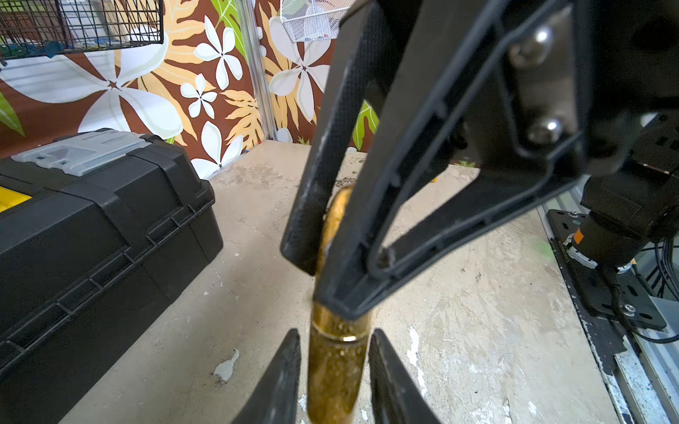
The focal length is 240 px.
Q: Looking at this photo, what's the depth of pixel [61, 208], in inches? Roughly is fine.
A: 8 inches
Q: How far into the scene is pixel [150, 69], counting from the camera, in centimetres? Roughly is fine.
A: 47 centimetres
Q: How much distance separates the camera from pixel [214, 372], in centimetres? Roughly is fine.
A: 26 centimetres
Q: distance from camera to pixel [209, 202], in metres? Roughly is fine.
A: 0.34 metres
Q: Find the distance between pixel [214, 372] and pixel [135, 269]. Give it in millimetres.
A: 140 millimetres
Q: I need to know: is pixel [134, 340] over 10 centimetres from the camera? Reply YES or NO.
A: YES
